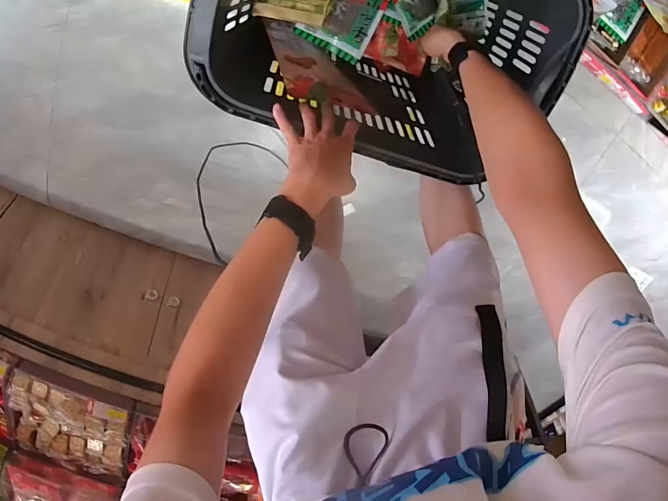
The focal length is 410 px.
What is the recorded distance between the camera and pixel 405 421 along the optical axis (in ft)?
1.55

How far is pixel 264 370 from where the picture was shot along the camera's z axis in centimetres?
49.0

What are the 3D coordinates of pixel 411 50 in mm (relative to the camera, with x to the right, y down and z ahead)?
(158, -407, 749)

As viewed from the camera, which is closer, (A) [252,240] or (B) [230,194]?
(A) [252,240]

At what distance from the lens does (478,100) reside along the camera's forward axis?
407mm

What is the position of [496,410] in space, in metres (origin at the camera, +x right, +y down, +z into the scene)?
(0.208, 0.211, 0.471)

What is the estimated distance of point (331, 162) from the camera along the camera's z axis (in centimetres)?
45.5

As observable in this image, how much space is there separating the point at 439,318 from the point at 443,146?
28.6 cm

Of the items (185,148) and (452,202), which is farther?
(185,148)

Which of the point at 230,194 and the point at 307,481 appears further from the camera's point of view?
the point at 230,194

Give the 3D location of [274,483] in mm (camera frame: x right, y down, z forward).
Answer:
(-75, 292, 445)

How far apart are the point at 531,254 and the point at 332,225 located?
0.48 meters

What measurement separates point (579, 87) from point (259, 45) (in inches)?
37.08

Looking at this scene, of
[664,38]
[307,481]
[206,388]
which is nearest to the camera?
[206,388]

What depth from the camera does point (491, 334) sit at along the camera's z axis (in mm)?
506

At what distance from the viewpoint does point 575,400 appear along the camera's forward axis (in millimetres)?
216

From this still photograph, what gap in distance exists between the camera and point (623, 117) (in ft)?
3.33

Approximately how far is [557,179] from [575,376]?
16.0 cm

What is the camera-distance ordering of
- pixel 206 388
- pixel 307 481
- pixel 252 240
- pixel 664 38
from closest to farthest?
pixel 206 388
pixel 252 240
pixel 307 481
pixel 664 38

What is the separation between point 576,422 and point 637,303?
93 mm

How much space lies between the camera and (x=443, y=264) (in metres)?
0.59

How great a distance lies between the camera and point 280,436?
457mm

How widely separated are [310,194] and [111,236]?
1.01 metres
